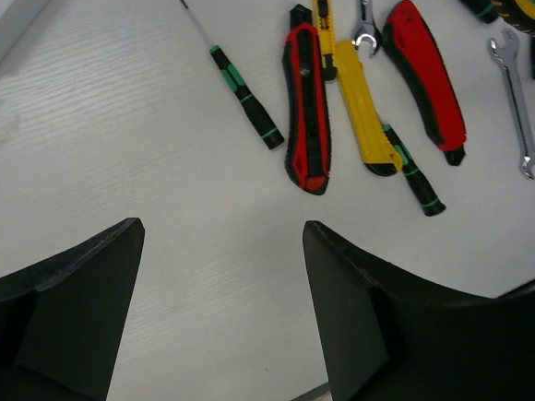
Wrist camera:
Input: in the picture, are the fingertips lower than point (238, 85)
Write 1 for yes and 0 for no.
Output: 1
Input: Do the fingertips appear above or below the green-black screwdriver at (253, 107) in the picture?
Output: below
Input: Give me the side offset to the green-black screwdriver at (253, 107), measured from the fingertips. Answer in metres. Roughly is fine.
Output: 0.02 to the right
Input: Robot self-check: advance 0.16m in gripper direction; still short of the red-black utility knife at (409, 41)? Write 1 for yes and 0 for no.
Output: 1
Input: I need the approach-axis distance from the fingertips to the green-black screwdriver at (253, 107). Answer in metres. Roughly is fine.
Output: 0.16
